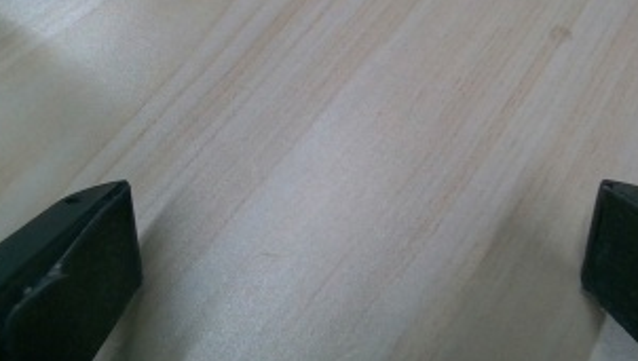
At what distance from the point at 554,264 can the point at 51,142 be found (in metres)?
0.121

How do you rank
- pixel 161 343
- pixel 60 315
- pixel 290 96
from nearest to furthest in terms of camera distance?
pixel 60 315 < pixel 161 343 < pixel 290 96

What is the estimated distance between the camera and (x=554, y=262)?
0.100 meters

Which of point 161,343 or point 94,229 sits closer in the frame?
point 94,229

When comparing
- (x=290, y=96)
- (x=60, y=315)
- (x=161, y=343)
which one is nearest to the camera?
(x=60, y=315)

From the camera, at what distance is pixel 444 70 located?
0.122 metres

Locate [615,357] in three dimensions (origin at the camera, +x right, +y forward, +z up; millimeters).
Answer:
(59, 92, -35)

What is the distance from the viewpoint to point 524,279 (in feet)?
0.324

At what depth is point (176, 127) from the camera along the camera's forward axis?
11.4 cm

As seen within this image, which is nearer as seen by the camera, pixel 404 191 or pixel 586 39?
pixel 404 191

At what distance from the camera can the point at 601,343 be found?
93 millimetres

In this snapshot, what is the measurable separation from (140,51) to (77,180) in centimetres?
4.0

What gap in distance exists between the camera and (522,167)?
110mm

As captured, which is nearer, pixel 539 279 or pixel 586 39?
pixel 539 279

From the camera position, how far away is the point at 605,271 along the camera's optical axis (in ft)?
0.268

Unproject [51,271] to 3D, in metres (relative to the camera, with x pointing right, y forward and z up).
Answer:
(-0.037, 0.063, -0.012)

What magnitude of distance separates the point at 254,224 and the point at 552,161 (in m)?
0.073

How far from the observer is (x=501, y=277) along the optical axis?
99mm

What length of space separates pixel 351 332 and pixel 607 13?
117 mm

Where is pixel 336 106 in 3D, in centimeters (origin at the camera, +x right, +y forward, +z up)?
(0.5, 11.7, 1.9)

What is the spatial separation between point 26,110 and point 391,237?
9.7 centimetres

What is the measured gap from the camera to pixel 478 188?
0.353 feet
